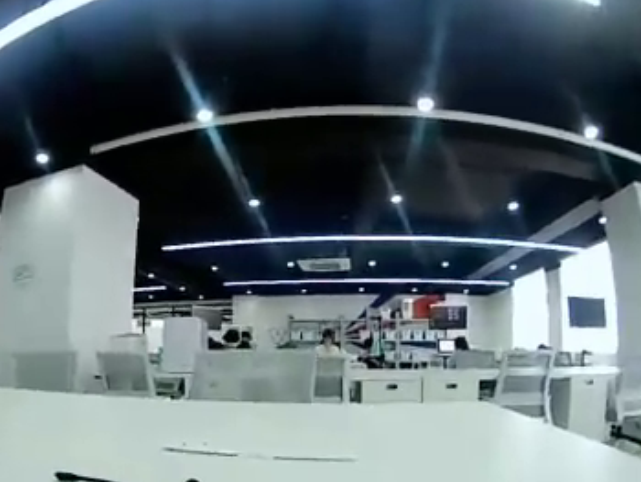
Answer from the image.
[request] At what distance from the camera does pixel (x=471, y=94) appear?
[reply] Depth: 292.1 centimeters.
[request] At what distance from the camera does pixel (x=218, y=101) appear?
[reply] Depth: 302.1 centimeters.
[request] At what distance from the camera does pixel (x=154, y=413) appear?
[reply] Depth: 82.1 centimeters.
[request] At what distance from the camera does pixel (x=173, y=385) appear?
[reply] Depth: 246.8 centimeters.
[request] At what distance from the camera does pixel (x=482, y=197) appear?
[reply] Depth: 457.1 centimeters.
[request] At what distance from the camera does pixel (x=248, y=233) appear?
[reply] Depth: 552.3 centimeters.
